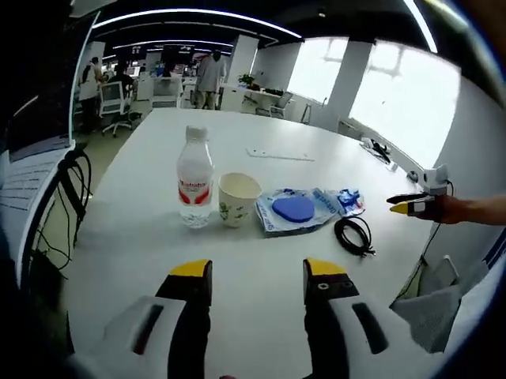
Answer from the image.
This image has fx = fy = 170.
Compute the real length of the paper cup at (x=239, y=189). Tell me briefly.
close to 3.7in
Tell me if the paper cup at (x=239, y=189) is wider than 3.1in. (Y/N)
N.
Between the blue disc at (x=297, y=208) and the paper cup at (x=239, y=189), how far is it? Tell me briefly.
Around 5.9in, point to point.
